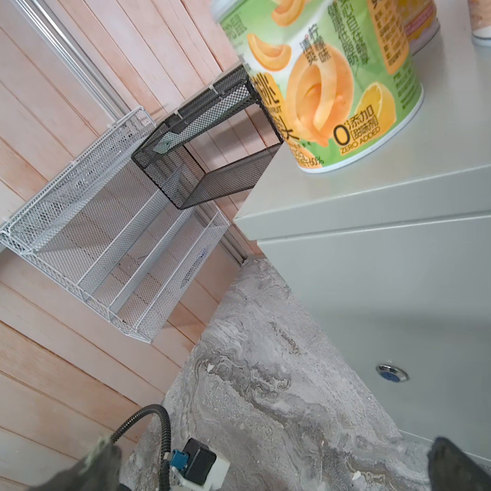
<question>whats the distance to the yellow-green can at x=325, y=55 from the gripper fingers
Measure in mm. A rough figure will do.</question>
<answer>144 mm.</answer>
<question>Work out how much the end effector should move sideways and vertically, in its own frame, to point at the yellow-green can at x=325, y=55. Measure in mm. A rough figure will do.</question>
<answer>25 mm right, 105 mm up.</answer>
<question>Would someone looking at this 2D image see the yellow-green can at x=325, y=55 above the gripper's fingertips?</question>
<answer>Yes.</answer>
